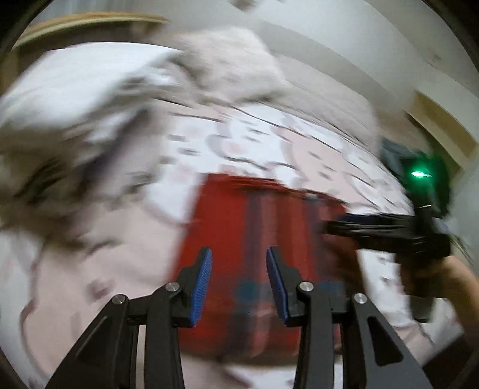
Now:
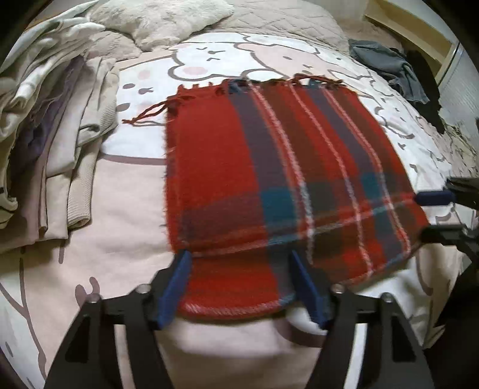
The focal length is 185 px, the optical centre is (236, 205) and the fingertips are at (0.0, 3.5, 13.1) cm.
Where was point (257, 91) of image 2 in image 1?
[267, 196]
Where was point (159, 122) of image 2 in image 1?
[192, 191]
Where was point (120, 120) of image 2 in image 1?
[162, 173]
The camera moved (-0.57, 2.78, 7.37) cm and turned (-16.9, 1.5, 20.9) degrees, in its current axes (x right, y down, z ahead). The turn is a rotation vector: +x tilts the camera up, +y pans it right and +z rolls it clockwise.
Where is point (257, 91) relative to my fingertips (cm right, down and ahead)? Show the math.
Same point in image 1: (267, 196)
Lens distortion: too large to triangulate
Estimated depth ~ 16.3 cm
Right of the camera ~ 2.1 cm
Down from the camera ~ -11.8 cm
From the fingertips = (right, down, depth) - fingertips = (2.1, -11.8, 16.3) - (0.0, 3.5, 13.1) = (2.1, -15.3, 3.2) cm
Would the fingertips close on that exact spot? no
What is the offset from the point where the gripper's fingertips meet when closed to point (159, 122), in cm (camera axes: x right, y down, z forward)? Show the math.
Same point in image 1: (192, 191)
Lens distortion: too large to triangulate
Estimated depth ~ 19.1 cm
Right of the camera ~ -9.3 cm
Down from the camera ~ -9.9 cm
From the fingertips = (right, down, depth) - fingertips = (-9.3, -9.9, 19.1) - (0.0, 3.5, 13.1) = (-9.3, -13.4, 6.0) cm
Would the fingertips close on that exact spot? no
